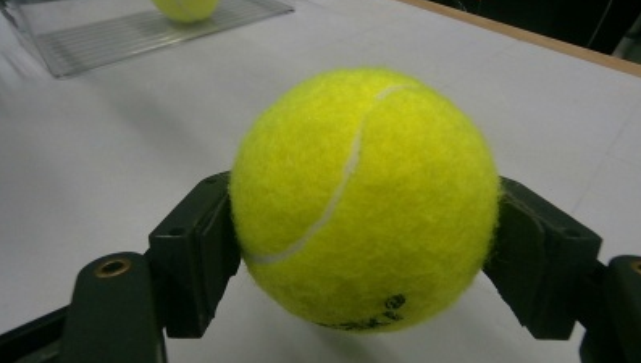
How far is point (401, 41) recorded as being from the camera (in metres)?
0.349

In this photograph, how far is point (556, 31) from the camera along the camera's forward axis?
137.7 cm

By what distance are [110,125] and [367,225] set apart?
22.8 centimetres

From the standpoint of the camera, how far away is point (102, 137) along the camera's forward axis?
0.218 metres

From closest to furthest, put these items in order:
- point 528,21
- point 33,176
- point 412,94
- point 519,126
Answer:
point 412,94
point 33,176
point 519,126
point 528,21

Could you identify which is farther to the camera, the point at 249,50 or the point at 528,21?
the point at 528,21

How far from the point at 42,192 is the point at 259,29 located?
0.814 feet

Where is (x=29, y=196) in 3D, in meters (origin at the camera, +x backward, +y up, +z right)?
(-0.181, -0.007, -0.149)

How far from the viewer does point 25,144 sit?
21.0cm

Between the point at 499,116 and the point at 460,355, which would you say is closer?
the point at 460,355

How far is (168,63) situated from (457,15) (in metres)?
0.334

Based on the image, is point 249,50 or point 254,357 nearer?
point 254,357

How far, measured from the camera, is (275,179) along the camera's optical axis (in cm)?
6.2

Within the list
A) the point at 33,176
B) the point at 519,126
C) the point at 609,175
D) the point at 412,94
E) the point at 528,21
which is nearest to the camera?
the point at 412,94

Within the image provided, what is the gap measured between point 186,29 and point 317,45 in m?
0.129

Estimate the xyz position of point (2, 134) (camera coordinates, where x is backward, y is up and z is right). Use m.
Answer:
(-0.216, 0.028, -0.193)

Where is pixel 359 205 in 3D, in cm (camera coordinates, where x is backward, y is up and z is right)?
(-5.5, -0.4, 0.6)

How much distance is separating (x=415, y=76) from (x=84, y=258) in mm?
262

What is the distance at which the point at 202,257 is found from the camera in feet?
0.225

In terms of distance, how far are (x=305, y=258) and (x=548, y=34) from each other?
1.751 metres

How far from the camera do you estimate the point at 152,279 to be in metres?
0.064

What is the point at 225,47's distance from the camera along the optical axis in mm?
320

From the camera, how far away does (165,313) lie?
6.8 cm
